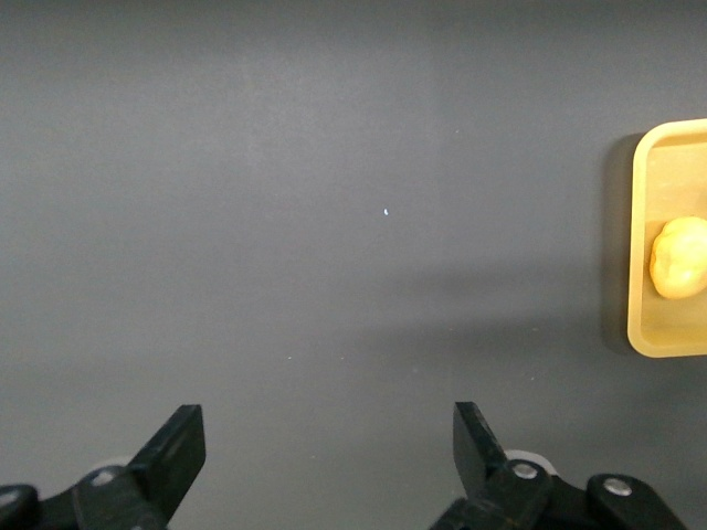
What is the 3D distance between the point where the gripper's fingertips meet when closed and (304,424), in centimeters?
42.2

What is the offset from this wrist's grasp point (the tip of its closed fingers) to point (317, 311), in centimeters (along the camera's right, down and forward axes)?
(-3.8, -1.0, 36.3)

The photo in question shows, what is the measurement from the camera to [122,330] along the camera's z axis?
543 millimetres

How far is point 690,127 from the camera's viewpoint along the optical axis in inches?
17.62

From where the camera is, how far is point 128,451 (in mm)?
578

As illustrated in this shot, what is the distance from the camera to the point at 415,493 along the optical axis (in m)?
0.571

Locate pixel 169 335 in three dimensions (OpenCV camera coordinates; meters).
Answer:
(-0.238, 0.083, 0.541)

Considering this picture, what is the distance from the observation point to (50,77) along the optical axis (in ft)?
1.592

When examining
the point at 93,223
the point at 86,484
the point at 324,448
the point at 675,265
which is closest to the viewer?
the point at 86,484

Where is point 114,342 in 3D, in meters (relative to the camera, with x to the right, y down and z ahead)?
(-0.312, 0.094, 0.547)

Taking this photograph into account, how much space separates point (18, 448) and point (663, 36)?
3.084 ft

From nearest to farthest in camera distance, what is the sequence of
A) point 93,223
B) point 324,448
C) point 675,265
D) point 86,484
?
point 86,484 → point 675,265 → point 93,223 → point 324,448

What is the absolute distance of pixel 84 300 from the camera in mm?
537

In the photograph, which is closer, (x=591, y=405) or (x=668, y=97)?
(x=668, y=97)

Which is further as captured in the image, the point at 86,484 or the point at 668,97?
the point at 668,97

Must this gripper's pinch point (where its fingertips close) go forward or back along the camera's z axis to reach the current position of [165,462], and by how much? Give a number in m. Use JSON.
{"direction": "back", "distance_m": 0.044}

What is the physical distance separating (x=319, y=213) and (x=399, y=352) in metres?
0.197

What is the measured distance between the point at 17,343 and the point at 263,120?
0.434 meters

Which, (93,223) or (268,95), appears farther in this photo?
(93,223)

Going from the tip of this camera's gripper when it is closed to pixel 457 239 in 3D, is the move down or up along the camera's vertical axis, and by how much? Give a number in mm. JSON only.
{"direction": "up", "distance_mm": 98}

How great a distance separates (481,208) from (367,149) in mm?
147

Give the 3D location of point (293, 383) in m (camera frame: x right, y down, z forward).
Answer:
(-0.081, 0.146, 0.547)

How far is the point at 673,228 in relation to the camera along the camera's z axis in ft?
1.510

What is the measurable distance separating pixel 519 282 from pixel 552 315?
59 millimetres

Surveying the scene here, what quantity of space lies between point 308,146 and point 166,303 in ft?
0.862

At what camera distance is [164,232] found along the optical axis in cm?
51.5

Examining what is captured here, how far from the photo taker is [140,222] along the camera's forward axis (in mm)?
514
